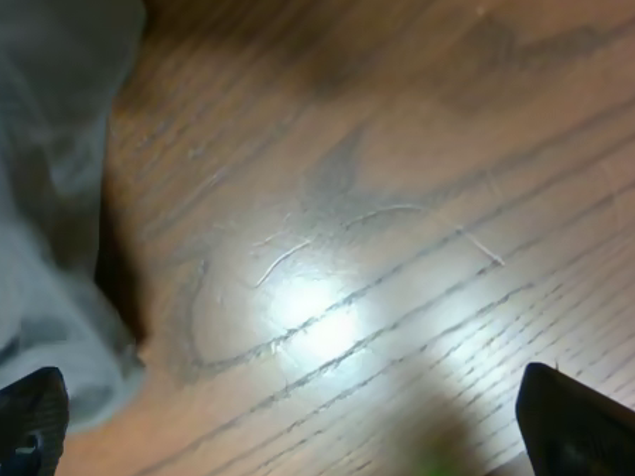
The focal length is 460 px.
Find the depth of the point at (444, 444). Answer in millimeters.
Somewhere near 213 mm.
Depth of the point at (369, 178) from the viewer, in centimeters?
Somewhere near 17 cm.
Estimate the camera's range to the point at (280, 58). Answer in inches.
Around 6 in.
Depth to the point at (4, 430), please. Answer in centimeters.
The camera is 7 cm from the point at (4, 430).
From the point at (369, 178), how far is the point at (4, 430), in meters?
Best guess: 0.13 m.
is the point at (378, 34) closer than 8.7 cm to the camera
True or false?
false
